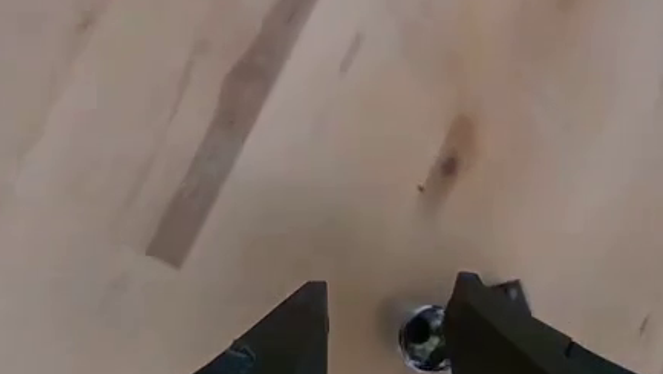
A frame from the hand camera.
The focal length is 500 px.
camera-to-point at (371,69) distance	5.1 in
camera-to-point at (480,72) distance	5.3 in
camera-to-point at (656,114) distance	5.6 in
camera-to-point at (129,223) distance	4.6 in
